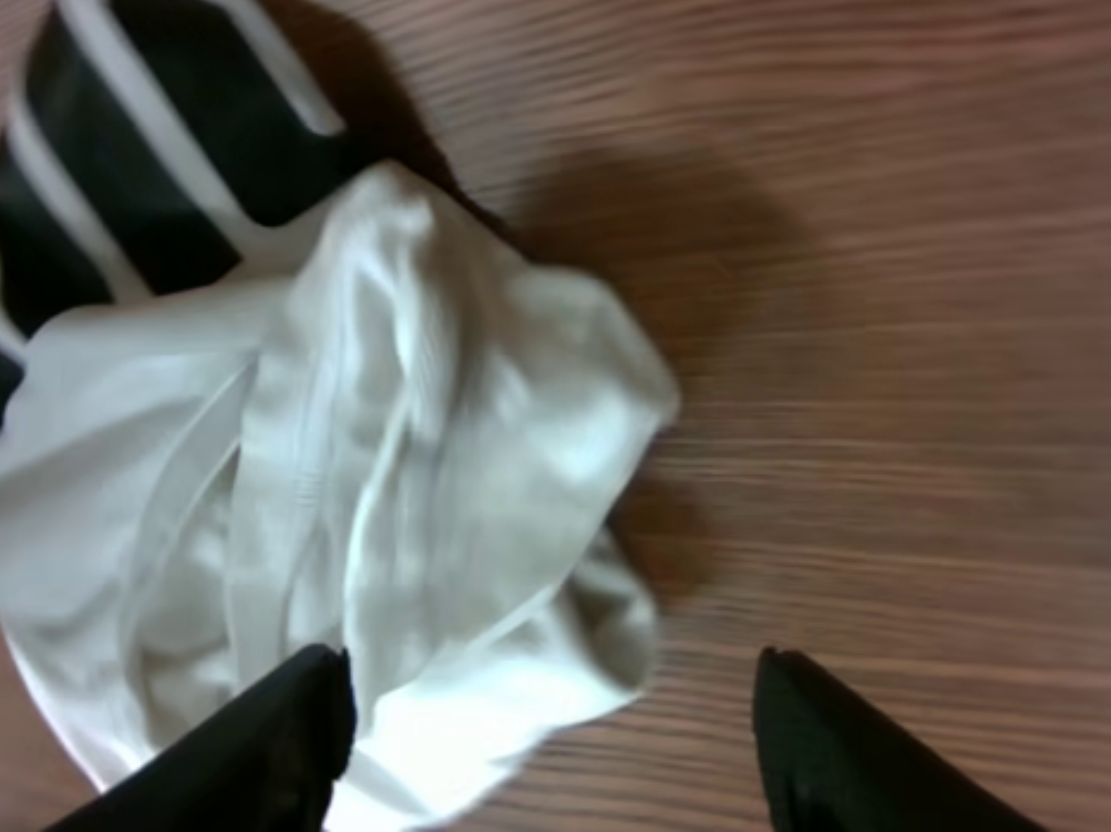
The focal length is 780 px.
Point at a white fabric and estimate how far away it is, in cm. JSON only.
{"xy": [313, 458], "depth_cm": 16.4}
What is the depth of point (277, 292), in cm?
17.2
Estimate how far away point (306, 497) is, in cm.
16.6
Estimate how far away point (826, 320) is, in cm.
15.3
